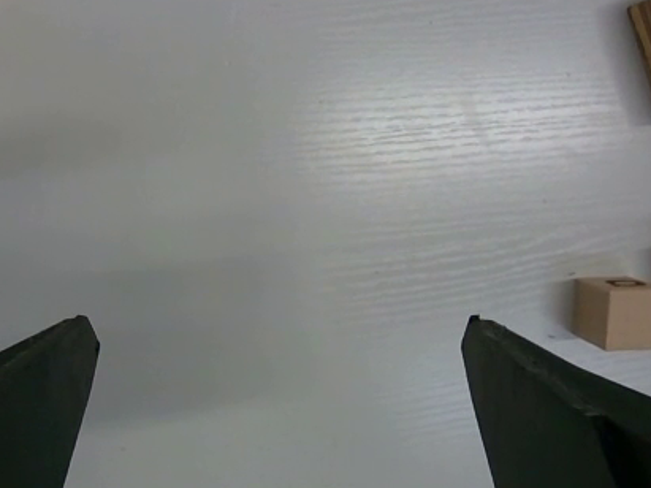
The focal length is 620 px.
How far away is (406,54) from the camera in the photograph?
28.8 centimetres

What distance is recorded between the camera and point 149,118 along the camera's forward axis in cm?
27.5

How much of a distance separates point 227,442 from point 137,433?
0.04 meters

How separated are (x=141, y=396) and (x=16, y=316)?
0.07 metres

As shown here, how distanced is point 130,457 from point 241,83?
0.18m

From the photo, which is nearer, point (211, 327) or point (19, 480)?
point (19, 480)

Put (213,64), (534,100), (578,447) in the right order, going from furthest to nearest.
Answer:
1. (534,100)
2. (213,64)
3. (578,447)

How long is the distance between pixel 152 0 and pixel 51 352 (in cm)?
19.4

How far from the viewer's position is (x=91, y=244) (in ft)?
0.91

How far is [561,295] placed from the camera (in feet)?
1.04

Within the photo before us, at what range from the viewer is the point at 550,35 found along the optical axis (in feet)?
0.97

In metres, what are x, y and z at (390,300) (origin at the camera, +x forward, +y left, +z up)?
(0.303, -0.031, -0.027)

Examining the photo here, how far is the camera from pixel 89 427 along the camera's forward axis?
290mm

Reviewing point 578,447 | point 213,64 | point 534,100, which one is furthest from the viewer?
point 534,100

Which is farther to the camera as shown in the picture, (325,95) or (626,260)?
(626,260)

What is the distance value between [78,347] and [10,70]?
0.18m

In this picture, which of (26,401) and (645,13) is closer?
(26,401)

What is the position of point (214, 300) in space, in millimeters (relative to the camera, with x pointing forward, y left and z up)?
(290, 52, -26)

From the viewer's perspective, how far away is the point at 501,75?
0.30 m

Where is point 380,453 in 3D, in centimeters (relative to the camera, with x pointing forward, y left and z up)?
(31.4, -2.8, -10.7)

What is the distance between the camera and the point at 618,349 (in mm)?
293

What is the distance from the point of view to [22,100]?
0.27 metres

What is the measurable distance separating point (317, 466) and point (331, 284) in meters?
0.09
